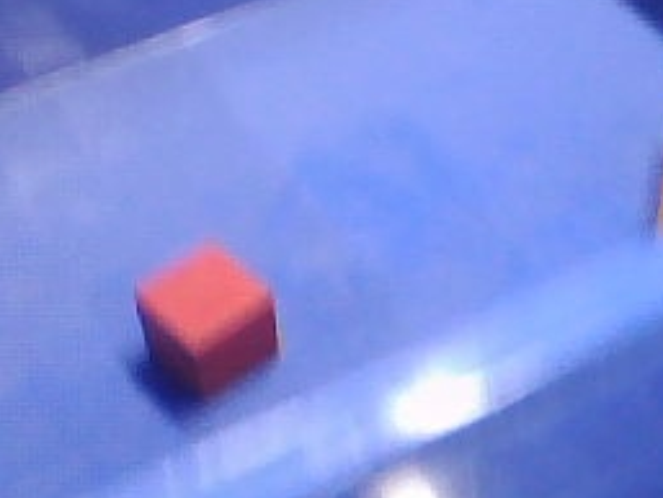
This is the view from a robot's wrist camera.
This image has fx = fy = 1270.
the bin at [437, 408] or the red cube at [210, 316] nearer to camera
The bin is the nearer one.

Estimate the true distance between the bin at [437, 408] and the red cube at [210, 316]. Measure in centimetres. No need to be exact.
Around 19 centimetres.

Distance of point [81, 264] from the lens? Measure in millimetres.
491 millimetres, roughly.

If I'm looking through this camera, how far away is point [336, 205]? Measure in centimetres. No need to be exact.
Somewhere near 50 centimetres.

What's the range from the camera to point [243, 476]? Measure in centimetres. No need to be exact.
Approximately 24 centimetres.

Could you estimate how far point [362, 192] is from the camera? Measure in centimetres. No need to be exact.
About 51 centimetres.

